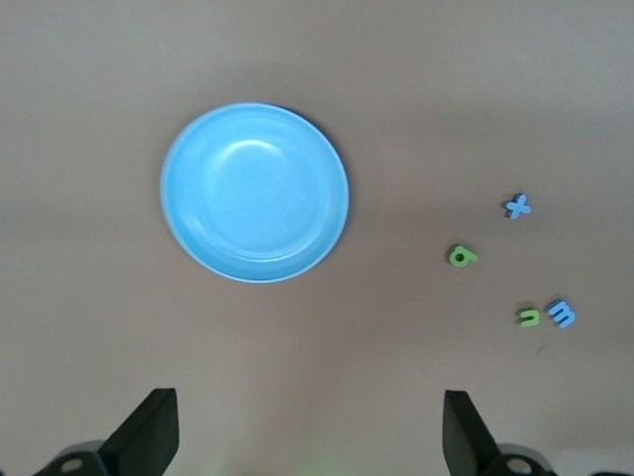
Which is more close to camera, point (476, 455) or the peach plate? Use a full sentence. The camera can't see the peach plate from here.
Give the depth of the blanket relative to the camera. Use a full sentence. I don't see any blanket in this image.
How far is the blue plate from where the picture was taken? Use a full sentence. The distance from the camera to the blue plate is 511 millimetres.
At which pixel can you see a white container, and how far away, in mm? I don't see the white container anywhere in the frame.
